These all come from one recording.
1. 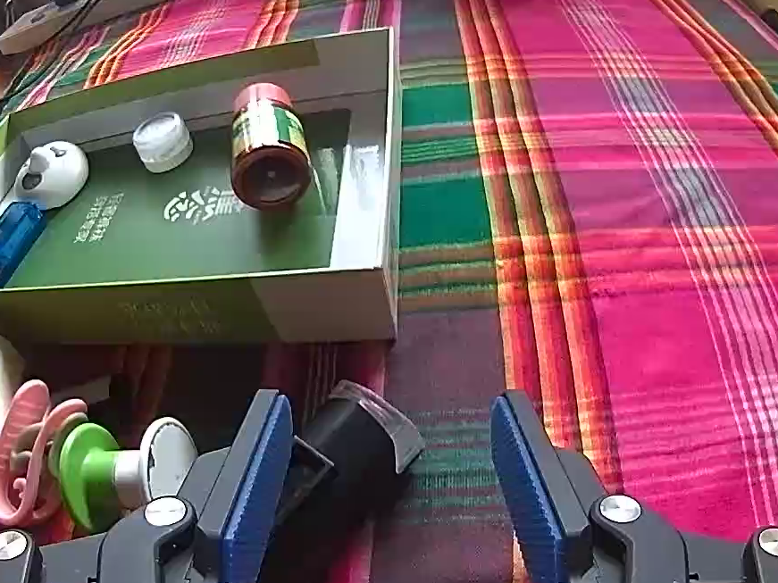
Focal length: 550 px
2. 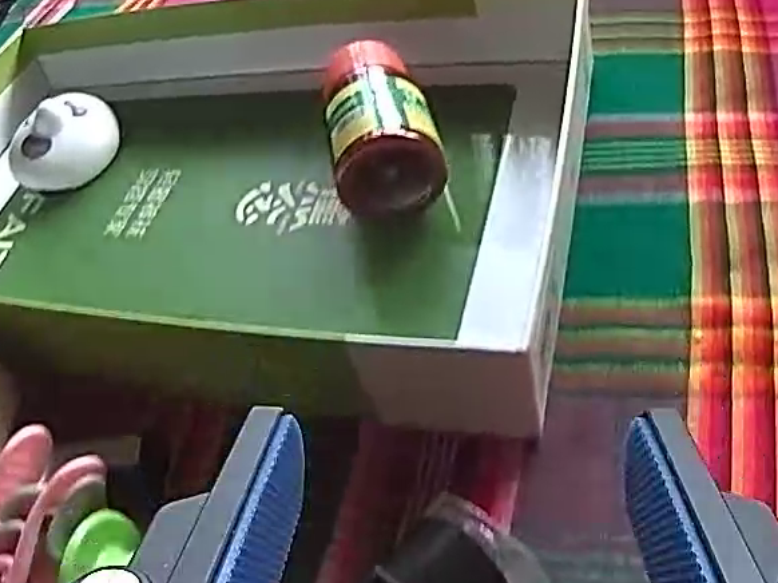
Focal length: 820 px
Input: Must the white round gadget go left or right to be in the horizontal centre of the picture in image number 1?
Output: Right.
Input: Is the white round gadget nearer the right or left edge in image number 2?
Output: Left.
